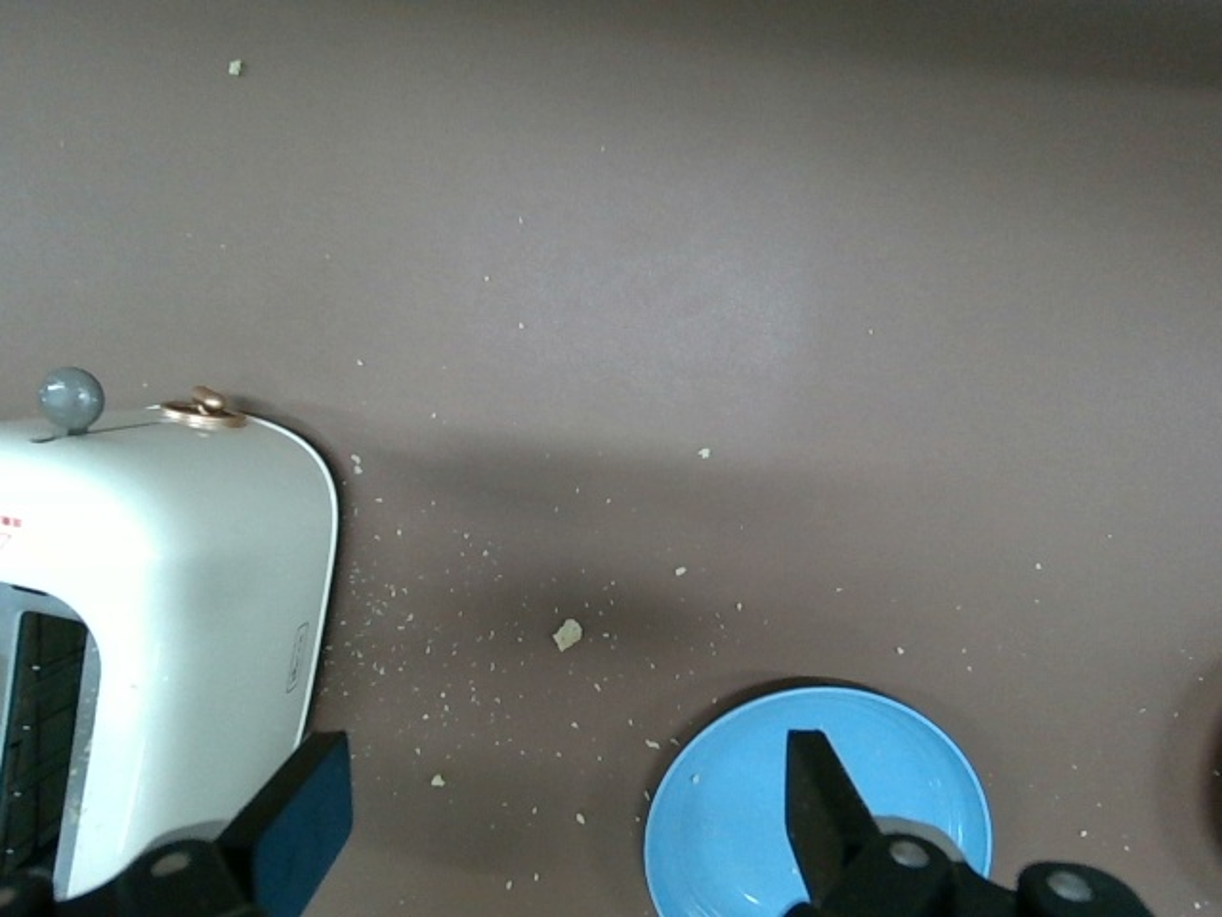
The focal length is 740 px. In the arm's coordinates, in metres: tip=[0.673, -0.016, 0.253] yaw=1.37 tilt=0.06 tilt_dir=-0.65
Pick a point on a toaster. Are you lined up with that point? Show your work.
Toaster: at (167, 530)
Where the gripper would land: (612, 509)
Offset right in the image ~ -0.160 m
Offset up in the image ~ 0.025 m, ignoring height (the point only appears below the landing spot because of the viewpoint)
Image right, in the arm's axes = (cos(yaw), sin(yaw)) = (cos(1.37), sin(1.37)) = (0.199, 0.980)
Image up, in the arm's axes = (-sin(yaw), cos(yaw)) = (-0.980, 0.199)
Move = offset right * image right + offset up * image up = -0.160 * (0.199, 0.980) + 0.025 * (-0.980, 0.199) = (-0.056, -0.152) m
Goal = tip + move = (0.673, -0.016) + (-0.056, -0.152) = (0.617, -0.168) m
Distance to move = sqrt((-0.056)**2 + (-0.152)**2) = 0.162 m
Lined up (within 0.02 m)? 0.162 >= 0.02, so no
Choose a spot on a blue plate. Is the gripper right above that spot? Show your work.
Blue plate: at (718, 858)
Where the gripper would land: (612, 509)
Offset right in the image ~ 0.061 m
Offset up in the image ~ -0.212 m
Image right, in the arm's axes = (cos(yaw), sin(yaw)) = (cos(1.37), sin(1.37)) = (0.199, 0.980)
Image up, in the arm's axes = (-sin(yaw), cos(yaw)) = (-0.980, 0.199)
Move = offset right * image right + offset up * image up = 0.061 * (0.199, 0.980) + (-0.212) * (-0.980, 0.199) = (0.220, 0.018) m
Goal = tip + move = (0.673, -0.016) + (0.220, 0.018) = (0.893, 0.002) m
Distance to move = sqrt(0.220**2 + 0.018**2) = 0.221 m
Lined up (within 0.02 m)? 0.221 >= 0.02, so no
